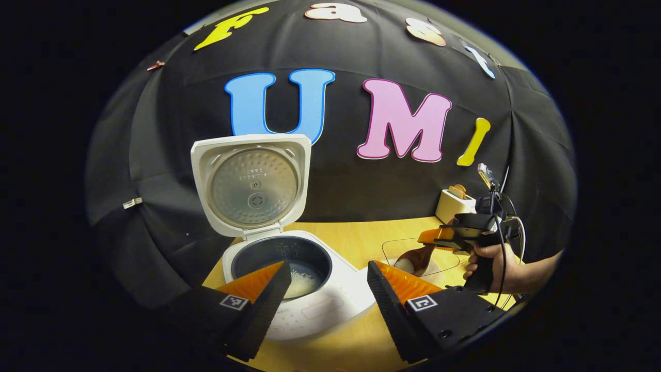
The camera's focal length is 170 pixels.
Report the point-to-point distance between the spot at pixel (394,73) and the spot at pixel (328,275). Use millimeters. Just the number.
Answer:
639
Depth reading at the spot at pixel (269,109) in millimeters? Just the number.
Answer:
409
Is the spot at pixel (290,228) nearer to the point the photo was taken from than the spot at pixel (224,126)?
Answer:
no
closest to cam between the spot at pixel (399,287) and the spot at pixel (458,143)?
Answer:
spot at pixel (399,287)
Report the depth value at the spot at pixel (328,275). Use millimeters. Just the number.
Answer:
260
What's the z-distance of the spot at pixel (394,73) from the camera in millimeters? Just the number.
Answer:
369
